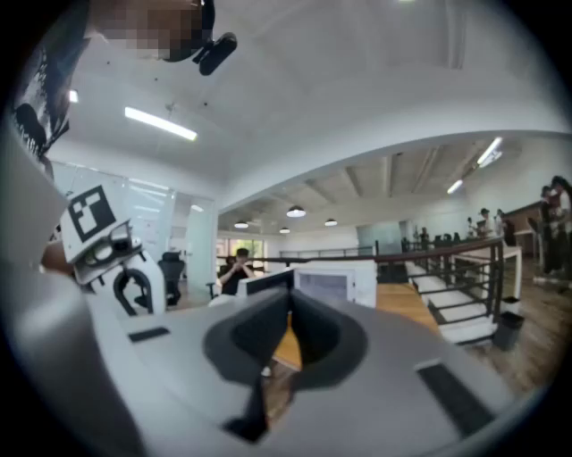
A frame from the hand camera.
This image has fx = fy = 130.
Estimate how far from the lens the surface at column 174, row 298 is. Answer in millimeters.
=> About 1437 mm
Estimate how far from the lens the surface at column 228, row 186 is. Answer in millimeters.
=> About 3062 mm
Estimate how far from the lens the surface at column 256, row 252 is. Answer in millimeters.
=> About 5879 mm
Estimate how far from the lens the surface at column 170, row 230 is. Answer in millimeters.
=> About 2188 mm
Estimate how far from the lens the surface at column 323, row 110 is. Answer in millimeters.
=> About 1702 mm
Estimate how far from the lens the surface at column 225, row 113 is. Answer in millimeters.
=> About 1966 mm
